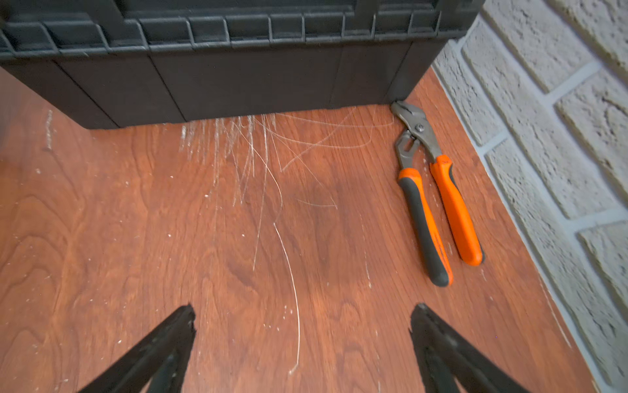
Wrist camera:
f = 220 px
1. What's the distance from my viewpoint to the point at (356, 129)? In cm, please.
26.2 cm.
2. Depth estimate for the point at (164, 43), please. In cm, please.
15.8 cm.
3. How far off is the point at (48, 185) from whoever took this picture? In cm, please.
21.2 cm.
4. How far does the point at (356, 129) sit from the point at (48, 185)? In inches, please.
12.6 in.
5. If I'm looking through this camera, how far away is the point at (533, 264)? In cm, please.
22.1 cm.
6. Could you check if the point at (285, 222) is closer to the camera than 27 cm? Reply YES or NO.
YES.
